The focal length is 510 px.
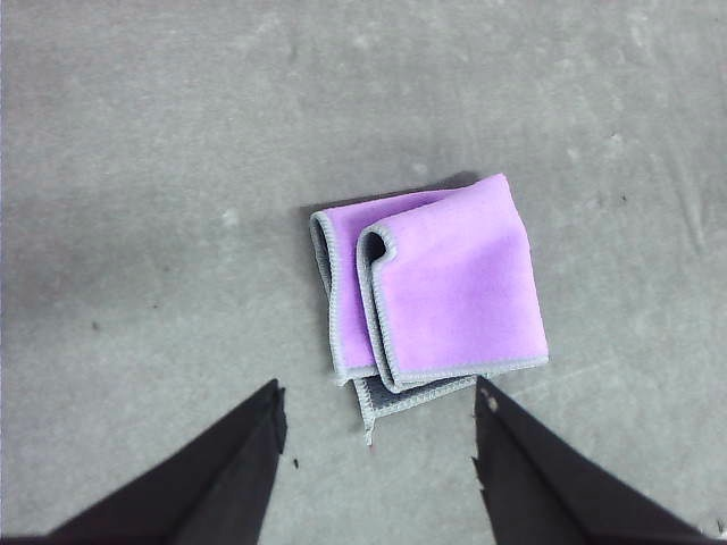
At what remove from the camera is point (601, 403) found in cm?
36.2

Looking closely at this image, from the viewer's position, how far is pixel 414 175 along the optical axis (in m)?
0.337

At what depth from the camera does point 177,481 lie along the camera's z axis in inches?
3.17

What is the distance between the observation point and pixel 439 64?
359mm

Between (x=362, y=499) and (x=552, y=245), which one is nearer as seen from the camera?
(x=362, y=499)

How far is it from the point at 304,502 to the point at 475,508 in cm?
10.6

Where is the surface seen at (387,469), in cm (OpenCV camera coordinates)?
(0.6, 11.5, 30.0)

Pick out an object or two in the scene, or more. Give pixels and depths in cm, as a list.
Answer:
- folded clothes (437, 290): 31.5 cm

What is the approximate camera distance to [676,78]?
1.454ft

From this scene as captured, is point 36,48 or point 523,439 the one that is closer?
point 523,439

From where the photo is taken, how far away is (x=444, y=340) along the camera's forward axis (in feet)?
1.023

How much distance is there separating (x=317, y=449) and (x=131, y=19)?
0.859 feet

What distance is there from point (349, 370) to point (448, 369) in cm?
6.1

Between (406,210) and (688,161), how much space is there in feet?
0.909

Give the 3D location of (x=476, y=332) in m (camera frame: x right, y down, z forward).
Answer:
(0.061, 0.038, 0.321)

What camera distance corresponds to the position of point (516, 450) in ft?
0.304

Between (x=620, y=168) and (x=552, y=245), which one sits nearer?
(x=552, y=245)

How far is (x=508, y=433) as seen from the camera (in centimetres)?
9.8
